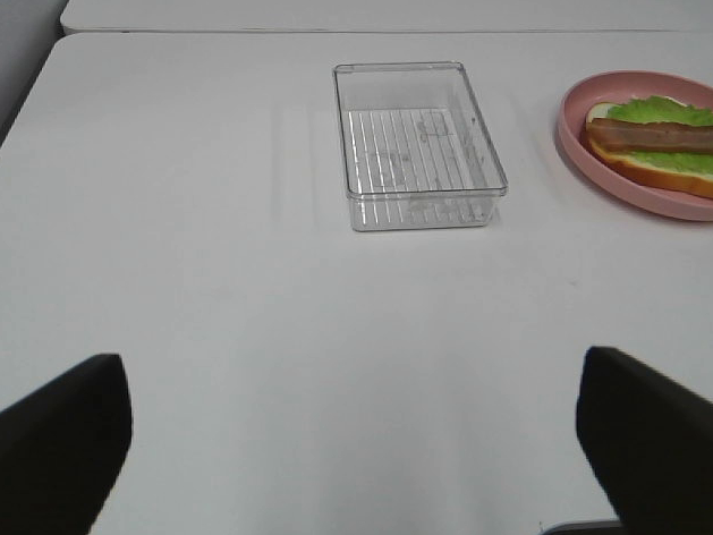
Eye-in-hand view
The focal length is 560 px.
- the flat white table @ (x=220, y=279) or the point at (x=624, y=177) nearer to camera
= flat white table @ (x=220, y=279)
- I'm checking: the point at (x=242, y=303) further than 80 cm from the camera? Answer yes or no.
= no
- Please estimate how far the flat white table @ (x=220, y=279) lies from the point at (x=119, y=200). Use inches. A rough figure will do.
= 5
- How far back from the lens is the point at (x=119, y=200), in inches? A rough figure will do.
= 19
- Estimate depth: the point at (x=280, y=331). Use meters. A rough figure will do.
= 0.42
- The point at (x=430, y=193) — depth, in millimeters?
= 450
